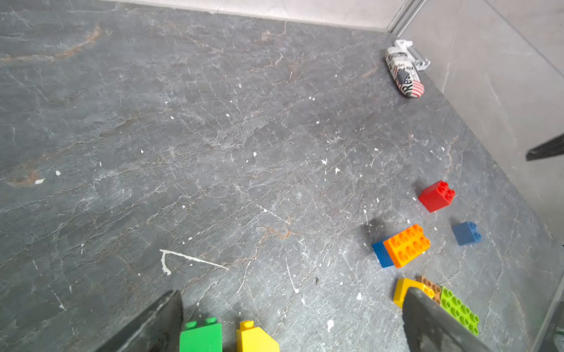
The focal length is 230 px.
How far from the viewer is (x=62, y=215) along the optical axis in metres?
0.215

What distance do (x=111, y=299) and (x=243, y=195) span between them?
5.87 inches

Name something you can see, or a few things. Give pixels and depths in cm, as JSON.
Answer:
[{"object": "dark grey floor", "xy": [214, 122], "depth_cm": 31.6}, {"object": "blue block", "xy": [379, 255], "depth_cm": 30.4}, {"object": "can", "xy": [405, 75], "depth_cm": 52.6}, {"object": "blue cube", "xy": [466, 234], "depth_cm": 36.5}, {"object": "red cube", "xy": [436, 195], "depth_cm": 36.5}]

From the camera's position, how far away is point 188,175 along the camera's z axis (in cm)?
27.1

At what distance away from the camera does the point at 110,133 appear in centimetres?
26.3

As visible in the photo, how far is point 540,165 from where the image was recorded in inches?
20.92

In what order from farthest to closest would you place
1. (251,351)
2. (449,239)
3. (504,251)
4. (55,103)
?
(504,251)
(449,239)
(55,103)
(251,351)

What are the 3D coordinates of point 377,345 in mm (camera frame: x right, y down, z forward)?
(110, 182, 256)

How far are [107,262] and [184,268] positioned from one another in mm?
65

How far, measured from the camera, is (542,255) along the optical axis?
0.444m

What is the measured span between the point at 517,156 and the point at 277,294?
71.7 cm

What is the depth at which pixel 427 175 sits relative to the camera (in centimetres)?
43.1

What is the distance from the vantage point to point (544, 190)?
53.4cm

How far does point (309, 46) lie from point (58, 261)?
1.650 feet

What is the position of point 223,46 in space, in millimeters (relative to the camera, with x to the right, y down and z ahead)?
(-98, -208, 394)

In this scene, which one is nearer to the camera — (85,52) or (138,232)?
(138,232)

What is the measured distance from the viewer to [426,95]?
586 millimetres

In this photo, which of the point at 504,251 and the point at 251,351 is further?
the point at 504,251
